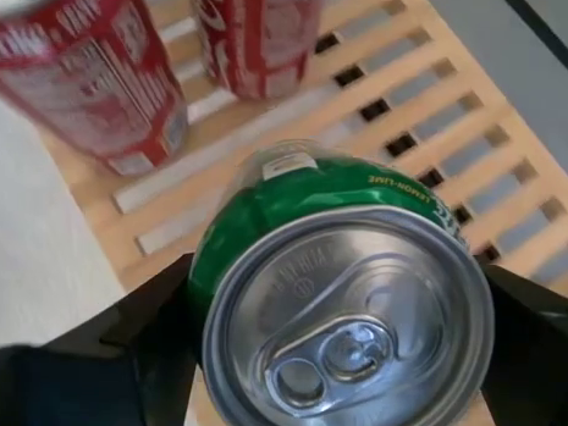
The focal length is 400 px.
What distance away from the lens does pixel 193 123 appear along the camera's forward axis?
227 millimetres

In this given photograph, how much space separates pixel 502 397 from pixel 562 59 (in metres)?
0.525

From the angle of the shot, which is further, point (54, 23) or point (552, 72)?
point (552, 72)

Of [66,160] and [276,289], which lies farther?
[66,160]

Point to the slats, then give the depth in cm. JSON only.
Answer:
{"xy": [392, 108], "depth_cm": 23.9}

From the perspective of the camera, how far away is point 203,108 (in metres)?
0.230

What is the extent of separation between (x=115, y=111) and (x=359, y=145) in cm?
13.3

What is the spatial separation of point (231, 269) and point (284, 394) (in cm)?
2.7

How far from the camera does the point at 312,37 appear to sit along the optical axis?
0.198 meters

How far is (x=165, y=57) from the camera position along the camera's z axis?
0.570 feet

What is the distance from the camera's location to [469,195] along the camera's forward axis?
8.96 inches

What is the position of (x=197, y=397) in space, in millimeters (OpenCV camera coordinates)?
(-42, 89, 192)

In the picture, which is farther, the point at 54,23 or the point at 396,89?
the point at 396,89

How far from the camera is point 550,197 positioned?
230mm

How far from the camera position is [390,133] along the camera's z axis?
23.4 centimetres

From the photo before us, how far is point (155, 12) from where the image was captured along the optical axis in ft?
0.793

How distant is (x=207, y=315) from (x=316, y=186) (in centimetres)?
3.4

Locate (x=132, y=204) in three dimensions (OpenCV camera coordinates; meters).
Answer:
(-0.081, -0.005, 0.213)
